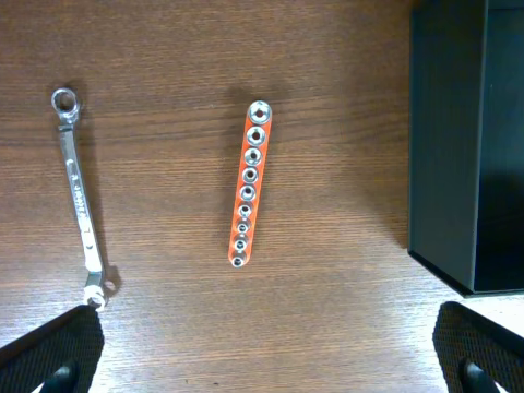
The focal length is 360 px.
In the gripper's own coordinates, how far up or down is the silver wrench @ (64,99) from its approach axis? Roughly is fine.

Up: 2 cm.

Approach-axis distance from fingertips to the silver wrench @ (64,99), please. Roughly is fine.

19 cm.

need to line the fingers up with the silver wrench @ (64,99), which way, left or right?

Left.

